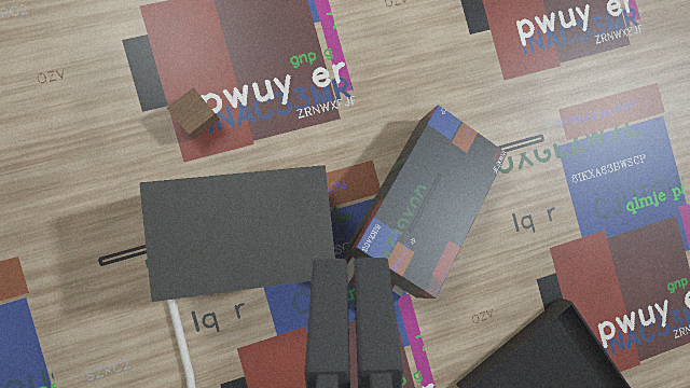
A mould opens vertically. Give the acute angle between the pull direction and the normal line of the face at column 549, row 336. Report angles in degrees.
0°
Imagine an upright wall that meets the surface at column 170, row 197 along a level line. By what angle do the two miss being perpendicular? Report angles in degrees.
0°
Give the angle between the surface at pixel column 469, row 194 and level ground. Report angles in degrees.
12°
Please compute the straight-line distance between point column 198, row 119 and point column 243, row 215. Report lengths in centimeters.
10.1 centimeters
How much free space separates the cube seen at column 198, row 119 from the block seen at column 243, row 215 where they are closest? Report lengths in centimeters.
3.8 centimeters
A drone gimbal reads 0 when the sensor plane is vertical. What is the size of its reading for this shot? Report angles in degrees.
81°
